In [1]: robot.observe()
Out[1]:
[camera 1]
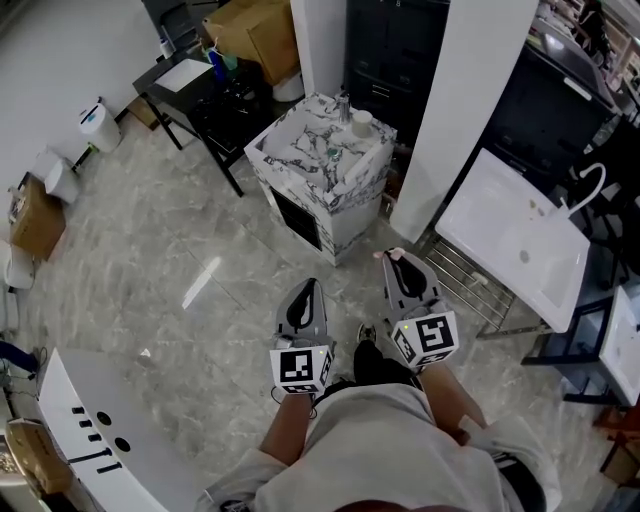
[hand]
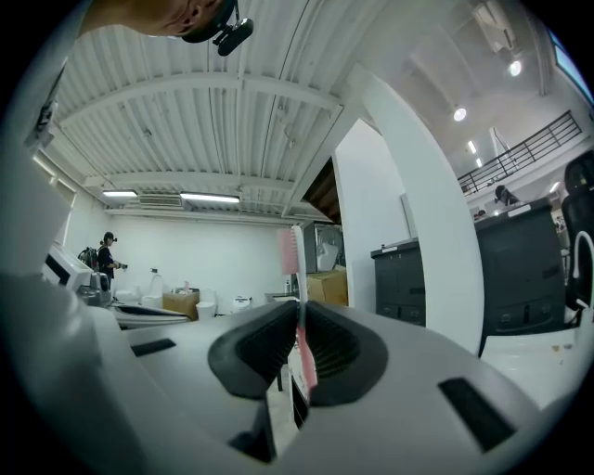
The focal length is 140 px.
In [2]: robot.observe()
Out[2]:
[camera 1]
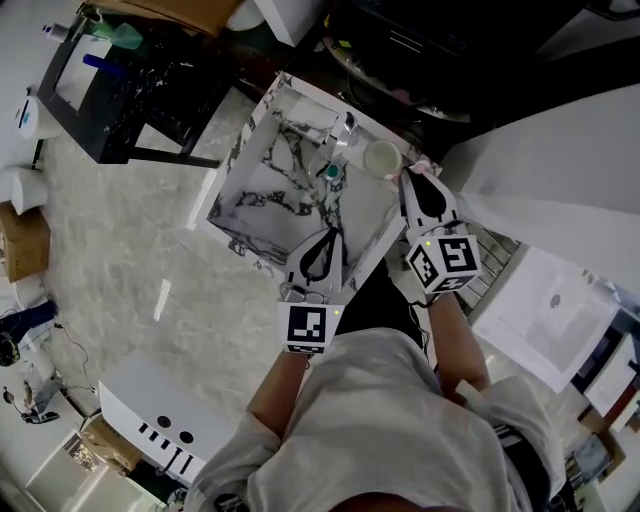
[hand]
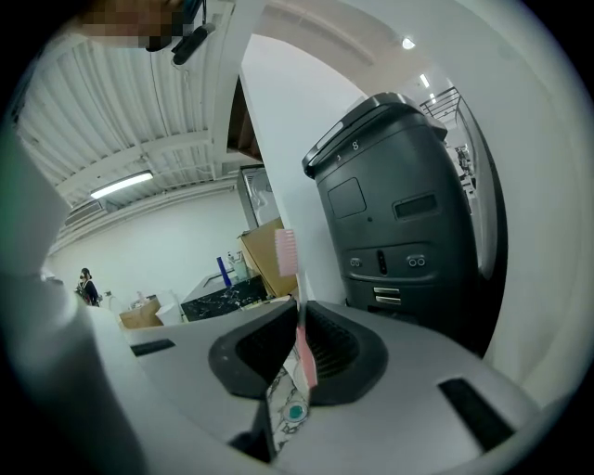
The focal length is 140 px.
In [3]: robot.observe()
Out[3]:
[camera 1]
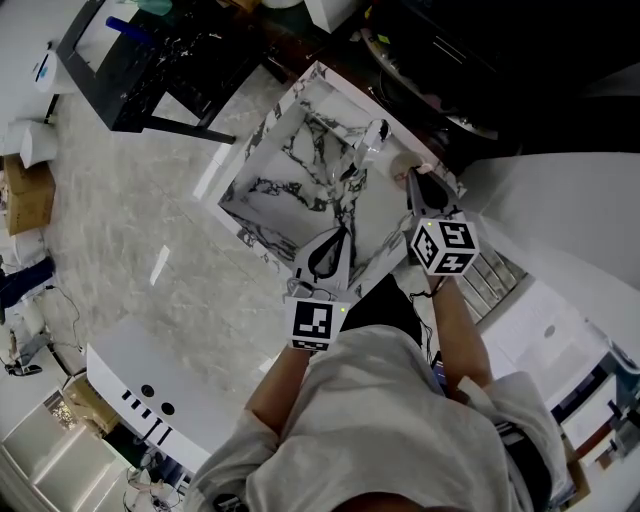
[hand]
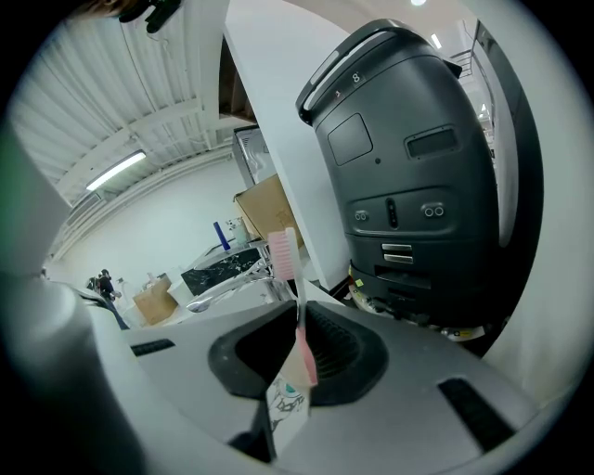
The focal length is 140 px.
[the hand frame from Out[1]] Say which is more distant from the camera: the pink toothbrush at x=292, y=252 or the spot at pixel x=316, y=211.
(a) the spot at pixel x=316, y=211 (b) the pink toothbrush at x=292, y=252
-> a
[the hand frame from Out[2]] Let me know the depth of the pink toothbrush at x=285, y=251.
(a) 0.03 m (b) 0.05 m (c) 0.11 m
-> c
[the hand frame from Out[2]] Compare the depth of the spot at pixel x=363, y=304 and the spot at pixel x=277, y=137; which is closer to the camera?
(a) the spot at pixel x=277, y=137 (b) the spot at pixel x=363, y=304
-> b
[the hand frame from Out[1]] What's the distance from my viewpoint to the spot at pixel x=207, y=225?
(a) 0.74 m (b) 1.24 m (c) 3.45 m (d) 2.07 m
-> c
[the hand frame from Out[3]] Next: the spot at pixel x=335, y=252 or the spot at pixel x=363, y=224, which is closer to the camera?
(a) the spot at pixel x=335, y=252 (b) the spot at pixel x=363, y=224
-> b
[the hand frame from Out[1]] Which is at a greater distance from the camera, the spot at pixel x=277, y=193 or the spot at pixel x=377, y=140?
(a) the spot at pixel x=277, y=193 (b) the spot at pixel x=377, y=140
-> a
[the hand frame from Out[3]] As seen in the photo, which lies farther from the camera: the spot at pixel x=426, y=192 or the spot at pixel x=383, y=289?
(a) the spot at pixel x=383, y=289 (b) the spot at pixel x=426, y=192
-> a
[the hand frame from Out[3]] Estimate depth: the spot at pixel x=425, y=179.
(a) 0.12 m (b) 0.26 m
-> b
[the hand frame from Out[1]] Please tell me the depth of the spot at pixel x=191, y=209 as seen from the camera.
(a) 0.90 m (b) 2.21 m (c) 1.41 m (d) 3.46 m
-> d
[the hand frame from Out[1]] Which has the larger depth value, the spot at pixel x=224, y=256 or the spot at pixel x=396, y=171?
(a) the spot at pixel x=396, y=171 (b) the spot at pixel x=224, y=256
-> b
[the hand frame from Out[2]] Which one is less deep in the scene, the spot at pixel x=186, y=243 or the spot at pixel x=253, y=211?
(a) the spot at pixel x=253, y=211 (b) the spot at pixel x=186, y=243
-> a
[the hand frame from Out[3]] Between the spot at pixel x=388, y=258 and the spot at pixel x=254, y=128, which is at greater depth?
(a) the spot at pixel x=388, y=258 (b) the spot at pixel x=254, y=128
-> b
